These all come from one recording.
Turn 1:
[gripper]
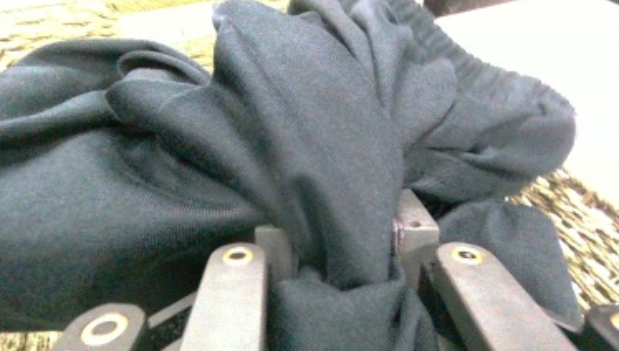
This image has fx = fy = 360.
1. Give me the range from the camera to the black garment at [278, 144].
7.4 cm
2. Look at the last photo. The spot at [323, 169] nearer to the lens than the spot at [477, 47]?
Yep
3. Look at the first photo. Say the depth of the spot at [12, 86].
9.8 cm
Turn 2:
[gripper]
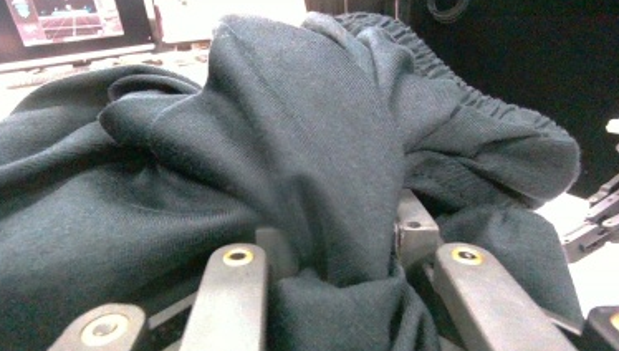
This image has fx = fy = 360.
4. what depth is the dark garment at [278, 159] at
7.3 cm
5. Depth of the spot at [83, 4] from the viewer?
131.3 cm
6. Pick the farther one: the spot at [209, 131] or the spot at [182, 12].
The spot at [182, 12]
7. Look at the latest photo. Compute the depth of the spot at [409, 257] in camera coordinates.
8.1 cm
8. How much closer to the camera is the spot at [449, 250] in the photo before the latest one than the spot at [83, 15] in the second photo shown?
125.4 cm
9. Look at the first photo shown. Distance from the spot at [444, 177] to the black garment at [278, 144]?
5.1 cm
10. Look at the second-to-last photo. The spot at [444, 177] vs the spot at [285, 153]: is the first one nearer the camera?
Nope
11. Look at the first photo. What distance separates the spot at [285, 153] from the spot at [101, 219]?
4.4 cm
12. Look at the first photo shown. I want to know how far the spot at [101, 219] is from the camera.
7.8 cm
